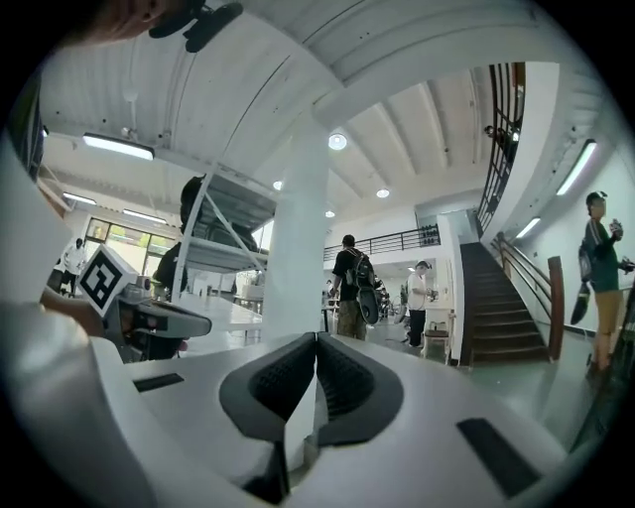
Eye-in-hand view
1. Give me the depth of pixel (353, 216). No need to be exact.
6.8 metres
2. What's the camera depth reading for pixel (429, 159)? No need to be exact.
4.2 metres
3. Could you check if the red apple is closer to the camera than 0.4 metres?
red apple not found
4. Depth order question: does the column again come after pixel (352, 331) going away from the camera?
nope
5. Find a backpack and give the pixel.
(363, 270)
